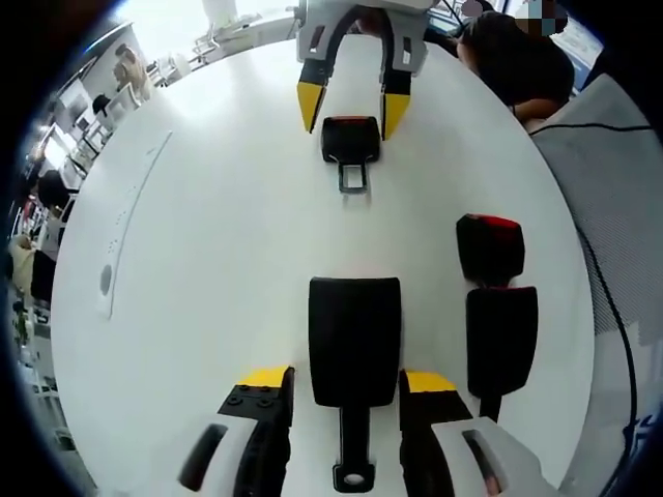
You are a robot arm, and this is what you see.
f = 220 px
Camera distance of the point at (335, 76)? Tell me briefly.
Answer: Close to 23.1 centimeters.
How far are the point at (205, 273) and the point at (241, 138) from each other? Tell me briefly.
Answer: ~15.3 centimeters
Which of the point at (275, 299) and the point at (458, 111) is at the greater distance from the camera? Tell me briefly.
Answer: That would be the point at (458, 111).
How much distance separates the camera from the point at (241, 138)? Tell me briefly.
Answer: About 19.4 centimeters.
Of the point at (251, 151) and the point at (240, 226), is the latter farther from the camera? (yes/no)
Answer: No.
